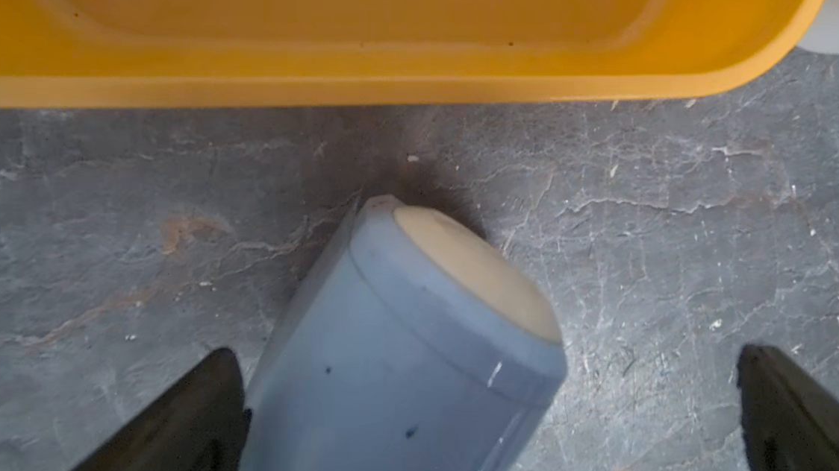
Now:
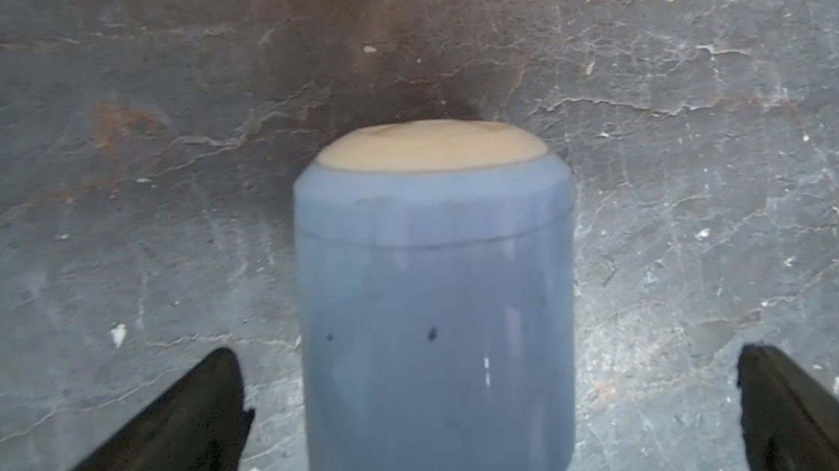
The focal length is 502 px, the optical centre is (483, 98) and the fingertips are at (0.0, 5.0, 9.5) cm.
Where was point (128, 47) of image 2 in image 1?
[195, 161]
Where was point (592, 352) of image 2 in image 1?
[611, 438]
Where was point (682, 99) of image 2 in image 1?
[698, 198]
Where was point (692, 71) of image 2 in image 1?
[707, 172]
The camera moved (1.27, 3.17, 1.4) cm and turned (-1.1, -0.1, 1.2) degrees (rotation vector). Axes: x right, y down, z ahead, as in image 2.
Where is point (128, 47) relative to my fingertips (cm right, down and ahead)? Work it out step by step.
In image 1: (195, 161)
Lens distortion: small
Corrected for the turn = (195, 161) rotated by (1.1, 0.1, -1.2) degrees = (198, 157)
Shift in y = 157 - 47 = 110 px
Pixels from centre = 157 - 98 = 59 px
Depth = (focal length * move down - pixels from centre * move ahead) / shift = (502 * 3.17 - 59 * 1.4) / 110 = (1591.34 - 82.6) / 110 = 1508.74 / 110 = 13.7 cm
Right of the camera = (x - centre x) * depth / focal length = (128 - 483) * 13.7 / 502 = -9.7 cm
Down from the camera = (y - centre y) * depth / focal length = (47 - 98) * 13.7 / 502 = -1.4 cm
Offset = (right, down, depth) - fingertips = (-9.7, -1.4, 13.7) - (0.0, 5.0, 9.5) = (-9.7, -6.4, 4.2) cm
Would closing now pinch that exact spot? no
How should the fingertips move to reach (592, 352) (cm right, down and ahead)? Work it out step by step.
In image 1: (611, 438)
Lens distortion: small, but non-square pixels can throw off triangulation
Depth ≈ 18.1 cm
Right of the camera ≈ 3.9 cm
Down from the camera ≈ 8.6 cm
Offset = (right, down, depth) - fingertips = (3.9, 8.6, 18.1) - (0.0, 5.0, 9.5) = (3.9, 3.6, 8.6) cm
Would closing now pinch that exact spot? no
